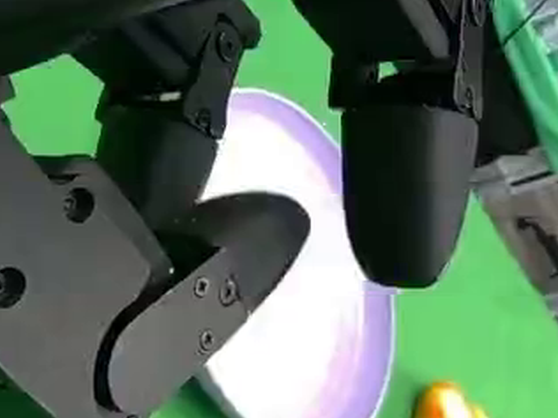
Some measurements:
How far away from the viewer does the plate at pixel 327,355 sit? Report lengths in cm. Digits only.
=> 41.4
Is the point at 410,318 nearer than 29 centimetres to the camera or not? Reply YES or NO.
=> NO
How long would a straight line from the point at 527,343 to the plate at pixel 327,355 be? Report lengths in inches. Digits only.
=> 16.1
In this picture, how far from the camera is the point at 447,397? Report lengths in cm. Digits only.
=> 47.2
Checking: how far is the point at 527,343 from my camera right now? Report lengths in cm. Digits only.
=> 74.2
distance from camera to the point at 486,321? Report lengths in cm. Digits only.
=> 65.7
